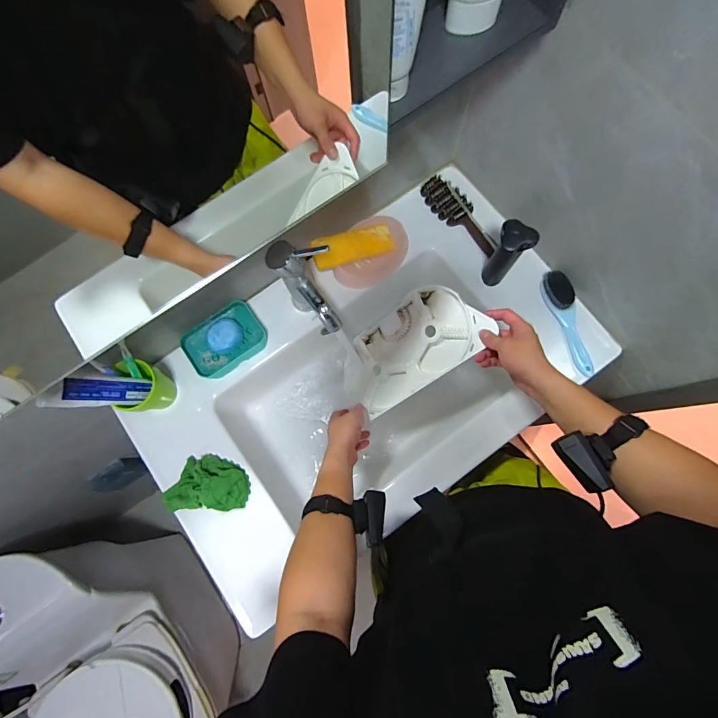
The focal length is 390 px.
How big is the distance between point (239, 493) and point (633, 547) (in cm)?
54.1

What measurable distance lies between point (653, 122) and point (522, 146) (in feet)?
0.635

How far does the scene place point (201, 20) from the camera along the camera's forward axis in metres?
0.599

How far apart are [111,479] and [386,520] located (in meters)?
0.750

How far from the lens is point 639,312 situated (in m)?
0.610

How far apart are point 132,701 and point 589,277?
1255 mm

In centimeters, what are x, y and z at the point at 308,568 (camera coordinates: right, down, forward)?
(-5.5, 23.0, 42.6)

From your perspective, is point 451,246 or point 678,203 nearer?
point 678,203

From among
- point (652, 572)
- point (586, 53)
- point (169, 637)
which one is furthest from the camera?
point (169, 637)

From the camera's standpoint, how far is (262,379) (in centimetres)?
78.7

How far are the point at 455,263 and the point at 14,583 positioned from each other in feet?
3.776

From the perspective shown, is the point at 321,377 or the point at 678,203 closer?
the point at 678,203

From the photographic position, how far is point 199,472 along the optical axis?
63.6cm

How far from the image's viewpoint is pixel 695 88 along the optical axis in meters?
0.388

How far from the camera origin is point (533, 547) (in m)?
0.410

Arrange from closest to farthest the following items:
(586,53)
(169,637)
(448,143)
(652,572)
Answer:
(652,572)
(586,53)
(448,143)
(169,637)

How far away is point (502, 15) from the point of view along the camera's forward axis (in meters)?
0.418

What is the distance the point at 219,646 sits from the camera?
108.7cm

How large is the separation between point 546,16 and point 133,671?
133.1 centimetres

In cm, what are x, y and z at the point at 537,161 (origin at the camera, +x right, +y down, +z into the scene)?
(27.1, -30.0, 60.1)

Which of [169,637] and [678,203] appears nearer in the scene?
[678,203]

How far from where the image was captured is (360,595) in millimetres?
549

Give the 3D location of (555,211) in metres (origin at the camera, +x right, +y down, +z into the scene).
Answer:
(0.313, -0.234, 0.627)
